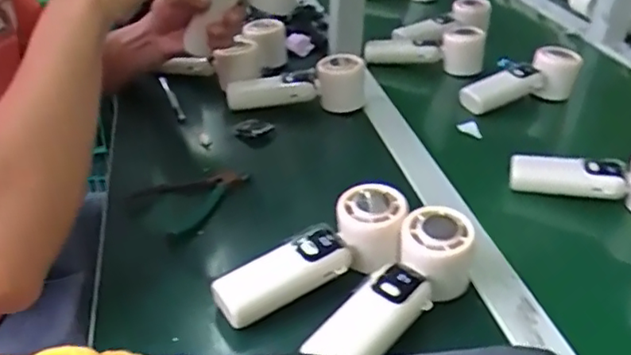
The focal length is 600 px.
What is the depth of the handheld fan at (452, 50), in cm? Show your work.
Endpoints: (363, 51), (484, 51)
Actual size ≈ 16.9 cm
Apparent size = 484 − 363 = 121 px
Distance from the camera = focal length × actual size / apparent size = 600 × 16.9 / 121 = 83.8 cm
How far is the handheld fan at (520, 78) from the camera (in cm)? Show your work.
Endpoints: (460, 89), (580, 69)
Actual size ≈ 15.7 cm
Apparent size = √((580 − 460)² + (89 − 69)²) = 122 px
Distance from the camera = focal length × actual size / apparent size = 600 × 15.7 / 122 = 77.2 cm
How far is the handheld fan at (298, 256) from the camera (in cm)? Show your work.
Endpoints: (214, 299), (409, 206)
Actual size ≈ 17.1 cm
Apparent size = √((409 − 214)² + (299 − 206)²) = 216 px
Distance from the camera = focal length × actual size / apparent size = 600 × 17.1 / 216 = 47.5 cm
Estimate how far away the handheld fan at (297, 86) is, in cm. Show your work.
Endpoints: (225, 90), (364, 90)
Actual size ≈ 17.1 cm
Apparent size = 364 − 225 = 139 px
Distance from the camera = focal length × actual size / apparent size = 600 × 17.1 / 139 = 73.8 cm
